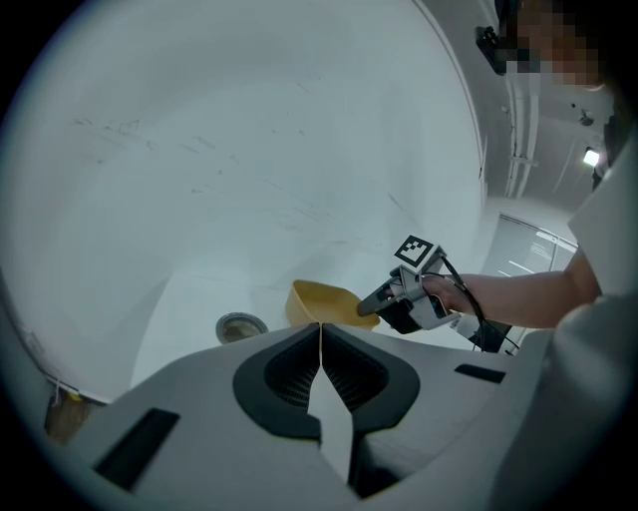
Taking depth into account, the spot at x=264, y=238 and the spot at x=321, y=191 are 13.9 centimeters apart.
Taking depth into account, the spot at x=362, y=286 and the spot at x=378, y=225 are 19.8 centimeters apart.
Taking depth into account, the spot at x=365, y=340 and the spot at x=390, y=262 are 47.4 centimeters apart.
The spot at x=247, y=238 sits 24.1 centimeters from the camera.
